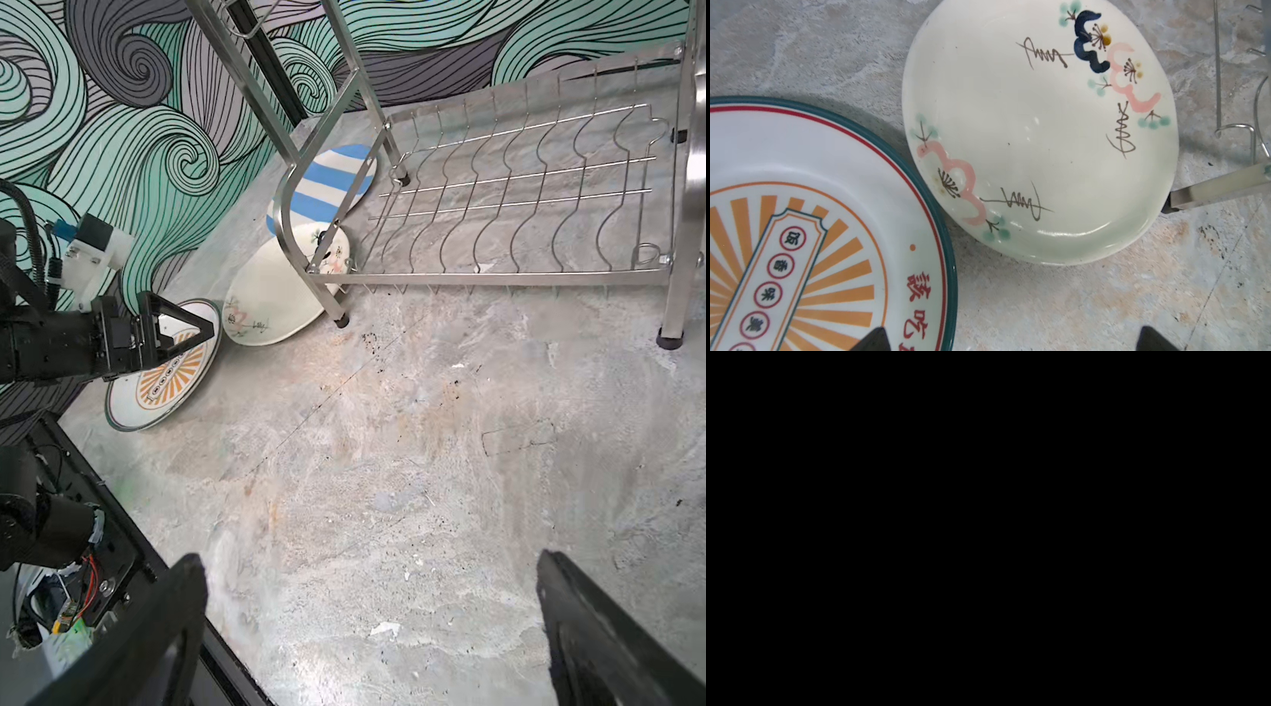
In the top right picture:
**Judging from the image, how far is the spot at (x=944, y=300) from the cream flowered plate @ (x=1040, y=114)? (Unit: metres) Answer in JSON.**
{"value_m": 0.133}

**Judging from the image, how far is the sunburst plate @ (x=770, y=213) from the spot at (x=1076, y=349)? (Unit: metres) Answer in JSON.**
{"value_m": 0.202}

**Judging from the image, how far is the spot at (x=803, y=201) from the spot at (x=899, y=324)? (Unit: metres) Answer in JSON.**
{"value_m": 0.088}

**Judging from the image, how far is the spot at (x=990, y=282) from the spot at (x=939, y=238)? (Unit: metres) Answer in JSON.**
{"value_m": 0.046}

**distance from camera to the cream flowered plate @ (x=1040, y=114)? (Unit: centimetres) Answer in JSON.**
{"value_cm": 19.0}

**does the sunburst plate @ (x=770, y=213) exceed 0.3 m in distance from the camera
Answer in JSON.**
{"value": false}

